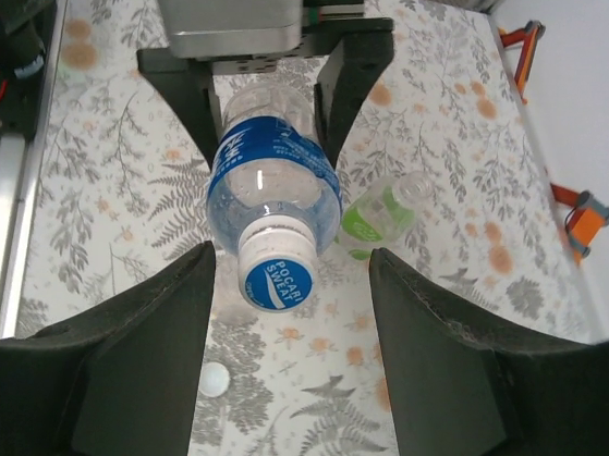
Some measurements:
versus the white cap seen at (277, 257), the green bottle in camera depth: farther
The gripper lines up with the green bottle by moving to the right.
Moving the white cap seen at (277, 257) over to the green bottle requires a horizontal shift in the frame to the right.
